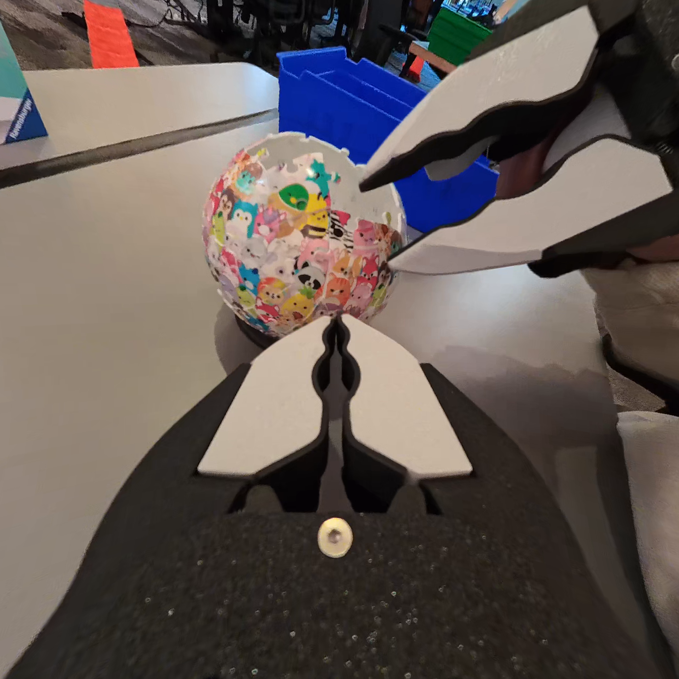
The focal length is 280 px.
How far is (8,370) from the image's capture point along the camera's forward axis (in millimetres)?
159

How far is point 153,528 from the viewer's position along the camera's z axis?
0.176ft

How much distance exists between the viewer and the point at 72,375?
16.7cm

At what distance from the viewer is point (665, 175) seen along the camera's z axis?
9.3 cm

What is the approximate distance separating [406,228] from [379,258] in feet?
0.113

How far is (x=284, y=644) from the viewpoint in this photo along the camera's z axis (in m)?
0.038

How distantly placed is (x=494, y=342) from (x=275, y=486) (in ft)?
1.001

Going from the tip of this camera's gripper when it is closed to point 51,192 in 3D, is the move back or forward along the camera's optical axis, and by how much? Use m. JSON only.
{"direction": "forward", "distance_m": 0.095}

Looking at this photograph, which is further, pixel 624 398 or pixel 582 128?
pixel 624 398

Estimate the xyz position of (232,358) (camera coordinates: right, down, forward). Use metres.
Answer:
(-0.077, 0.013, 0.205)

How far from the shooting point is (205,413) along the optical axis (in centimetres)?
7.7

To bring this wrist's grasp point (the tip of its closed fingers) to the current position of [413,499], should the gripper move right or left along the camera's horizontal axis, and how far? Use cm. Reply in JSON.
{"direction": "right", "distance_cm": 1.6}

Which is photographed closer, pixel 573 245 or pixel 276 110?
pixel 573 245

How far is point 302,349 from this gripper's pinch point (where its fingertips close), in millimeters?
45

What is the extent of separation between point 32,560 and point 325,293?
0.569ft

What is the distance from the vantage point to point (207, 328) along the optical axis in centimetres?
21.2

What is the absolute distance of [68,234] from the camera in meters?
0.220

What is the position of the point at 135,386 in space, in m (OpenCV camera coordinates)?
(-0.125, 0.029, 0.175)

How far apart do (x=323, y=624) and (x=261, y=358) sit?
0.071 m

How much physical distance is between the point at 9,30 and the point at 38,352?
110.91 inches

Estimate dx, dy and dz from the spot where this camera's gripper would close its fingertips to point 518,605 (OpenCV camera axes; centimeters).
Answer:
(2.7, 4.9, -10.1)

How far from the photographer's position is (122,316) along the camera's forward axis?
0.646ft

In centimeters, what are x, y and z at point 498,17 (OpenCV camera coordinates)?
(102.4, -208.0, 184.0)

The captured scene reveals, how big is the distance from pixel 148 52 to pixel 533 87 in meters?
3.065

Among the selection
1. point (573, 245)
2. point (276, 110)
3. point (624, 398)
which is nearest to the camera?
point (573, 245)

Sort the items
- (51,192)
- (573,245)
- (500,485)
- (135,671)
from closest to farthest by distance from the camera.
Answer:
(135,671), (500,485), (573,245), (51,192)

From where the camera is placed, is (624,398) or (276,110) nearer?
(624,398)
